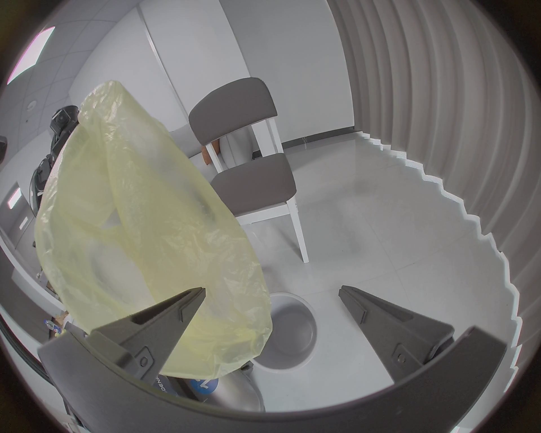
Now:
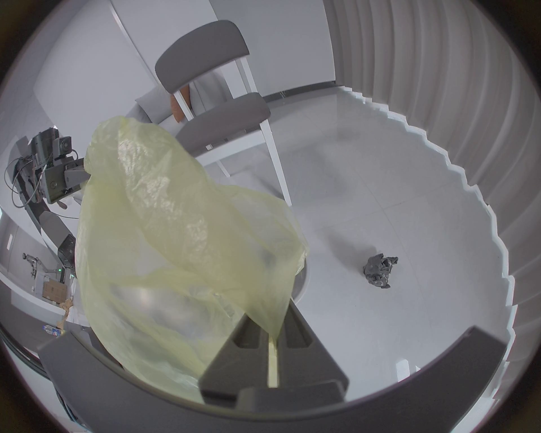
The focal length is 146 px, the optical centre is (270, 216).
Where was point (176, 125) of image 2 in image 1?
[205, 167]
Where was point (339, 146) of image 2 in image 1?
[357, 200]
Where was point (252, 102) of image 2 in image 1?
[279, 171]
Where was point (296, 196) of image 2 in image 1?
[313, 253]
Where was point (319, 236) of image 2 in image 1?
[332, 296]
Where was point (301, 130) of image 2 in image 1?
[321, 181]
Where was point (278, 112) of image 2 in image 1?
[299, 158]
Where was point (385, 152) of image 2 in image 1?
[402, 207]
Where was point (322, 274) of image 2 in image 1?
[331, 333]
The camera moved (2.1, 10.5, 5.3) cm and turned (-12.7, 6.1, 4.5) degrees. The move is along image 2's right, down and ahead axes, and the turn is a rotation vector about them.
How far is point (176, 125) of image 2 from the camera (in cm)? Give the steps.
Same point in image 1: (205, 167)
Lens distortion: too large to triangulate
Estimated depth ~ 93.5 cm
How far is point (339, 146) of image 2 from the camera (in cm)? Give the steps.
Same point in image 1: (357, 200)
Lens distortion: too large to triangulate
Estimated depth ~ 81.0 cm
